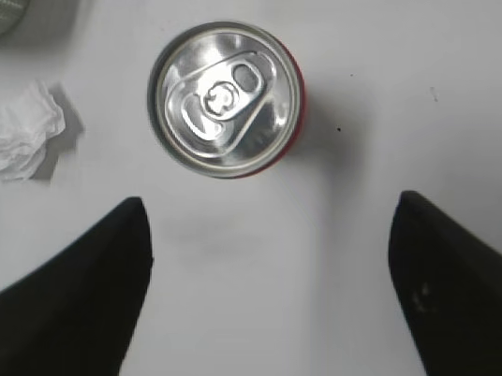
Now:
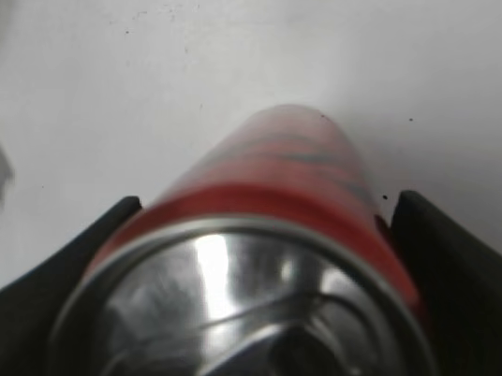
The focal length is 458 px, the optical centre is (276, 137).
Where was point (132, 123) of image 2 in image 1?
hidden
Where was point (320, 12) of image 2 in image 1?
[287, 9]
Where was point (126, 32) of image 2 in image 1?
[162, 29]
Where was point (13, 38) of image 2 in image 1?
[87, 38]
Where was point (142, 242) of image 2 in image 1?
moved
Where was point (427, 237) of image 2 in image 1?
on the gripper
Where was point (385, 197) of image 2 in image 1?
[339, 129]
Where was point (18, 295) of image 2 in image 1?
on the gripper
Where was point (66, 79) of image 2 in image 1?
[121, 62]
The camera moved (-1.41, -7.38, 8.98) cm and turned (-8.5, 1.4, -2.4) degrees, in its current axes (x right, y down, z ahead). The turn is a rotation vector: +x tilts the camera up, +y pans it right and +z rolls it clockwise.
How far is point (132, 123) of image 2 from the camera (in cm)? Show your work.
Match in image 1: hidden, so can't triangulate
Depth ≈ 20.8 cm
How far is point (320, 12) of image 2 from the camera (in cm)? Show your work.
Match in image 1: (287, 9)
Lens distortion: small
Corrected for the turn = (287, 9) rotated by (8.5, -1.4, 2.4) degrees = (283, -68)
Parallax in y = -68 - 12 = -80 px
Pixels from centre = -68 - 137 = -205 px
Depth = (focal length × move down - pixels from centre × move ahead) / parallax = (458 × (-7.38) - (-205) × 8.98) / (-80) = (-3380.04 - (-1840.9)) / (-80) = -1539.14 / (-80) = 19.2 cm
